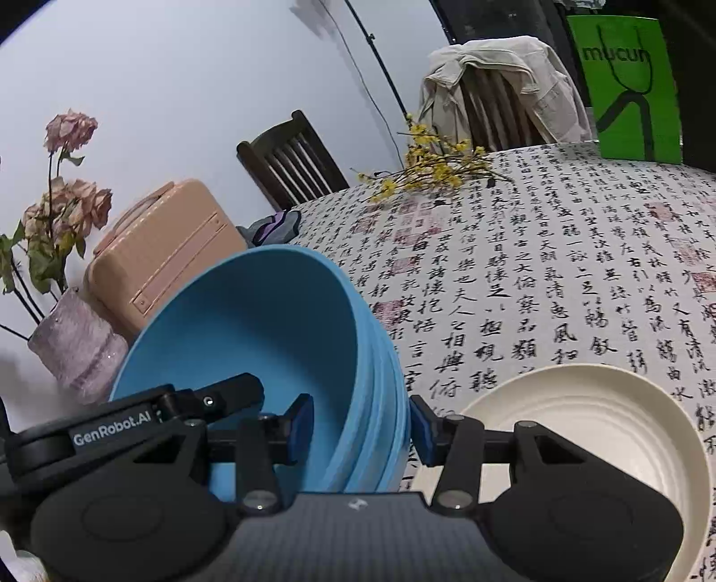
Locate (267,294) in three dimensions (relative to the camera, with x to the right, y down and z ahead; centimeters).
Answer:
(-4.6, -1.5, 16.4)

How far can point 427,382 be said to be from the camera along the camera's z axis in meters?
0.303

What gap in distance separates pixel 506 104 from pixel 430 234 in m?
0.961

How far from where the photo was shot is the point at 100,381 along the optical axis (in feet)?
1.288

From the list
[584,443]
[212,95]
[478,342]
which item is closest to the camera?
[584,443]

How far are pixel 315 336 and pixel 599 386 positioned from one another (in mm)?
196

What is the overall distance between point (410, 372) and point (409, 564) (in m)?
0.284

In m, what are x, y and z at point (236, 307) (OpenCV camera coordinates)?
(-0.066, -0.009, 0.171)

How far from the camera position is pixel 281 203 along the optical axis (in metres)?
1.019

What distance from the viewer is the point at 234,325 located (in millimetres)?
175

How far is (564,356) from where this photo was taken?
0.831 ft

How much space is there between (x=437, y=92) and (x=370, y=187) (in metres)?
0.663

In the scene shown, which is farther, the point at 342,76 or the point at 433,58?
the point at 342,76

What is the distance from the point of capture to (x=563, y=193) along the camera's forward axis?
416 mm

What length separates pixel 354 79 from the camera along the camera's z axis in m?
1.595

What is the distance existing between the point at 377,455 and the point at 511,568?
0.058m

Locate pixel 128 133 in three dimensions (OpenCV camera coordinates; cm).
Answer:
(-58.2, -48.2, 58.5)

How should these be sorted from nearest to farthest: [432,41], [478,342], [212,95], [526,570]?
[526,570]
[478,342]
[212,95]
[432,41]

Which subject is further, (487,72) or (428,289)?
(487,72)

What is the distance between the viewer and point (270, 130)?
38.72 inches

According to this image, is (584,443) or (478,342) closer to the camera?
(584,443)

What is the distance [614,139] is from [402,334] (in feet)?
1.763

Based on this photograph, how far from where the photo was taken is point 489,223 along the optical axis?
17.28 inches
